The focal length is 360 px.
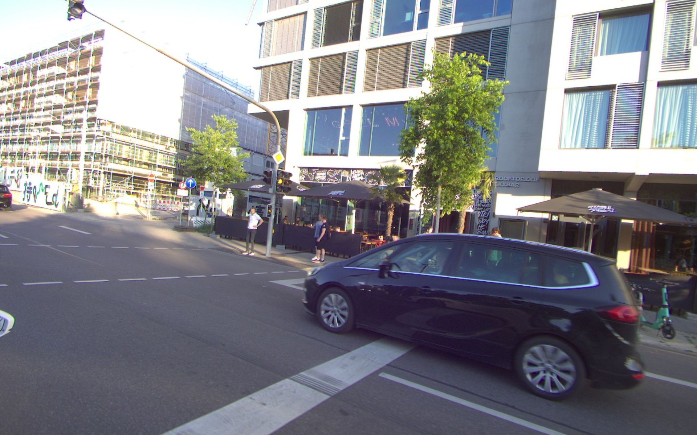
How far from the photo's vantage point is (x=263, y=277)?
9.40 m

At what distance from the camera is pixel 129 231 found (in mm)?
18710

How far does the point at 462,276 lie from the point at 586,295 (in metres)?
1.38

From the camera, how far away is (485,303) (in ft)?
13.6

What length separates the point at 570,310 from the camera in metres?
3.71

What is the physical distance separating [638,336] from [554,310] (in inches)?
28.1

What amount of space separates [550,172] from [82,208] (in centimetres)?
3199

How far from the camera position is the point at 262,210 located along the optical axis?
36.5m

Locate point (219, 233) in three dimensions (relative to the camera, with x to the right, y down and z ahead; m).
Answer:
(-6.84, 0.32, 18.70)

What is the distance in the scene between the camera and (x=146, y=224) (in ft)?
77.8

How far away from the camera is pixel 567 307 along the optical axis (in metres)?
3.72

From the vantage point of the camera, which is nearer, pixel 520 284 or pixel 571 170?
pixel 520 284

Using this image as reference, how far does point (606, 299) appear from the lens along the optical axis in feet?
12.0

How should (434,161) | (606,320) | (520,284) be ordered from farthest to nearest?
(434,161)
(520,284)
(606,320)

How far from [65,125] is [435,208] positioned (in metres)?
57.6

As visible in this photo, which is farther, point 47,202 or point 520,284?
point 47,202

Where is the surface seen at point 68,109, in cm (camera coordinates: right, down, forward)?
(-3798, -1526, 4824)

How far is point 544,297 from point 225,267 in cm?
873

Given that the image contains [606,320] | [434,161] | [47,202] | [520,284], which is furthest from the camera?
[47,202]

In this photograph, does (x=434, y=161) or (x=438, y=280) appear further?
(x=434, y=161)

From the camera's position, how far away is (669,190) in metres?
14.4

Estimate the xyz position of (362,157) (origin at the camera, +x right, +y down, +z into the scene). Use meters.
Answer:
(0.72, -4.00, 21.42)

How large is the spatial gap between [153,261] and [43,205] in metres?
25.3
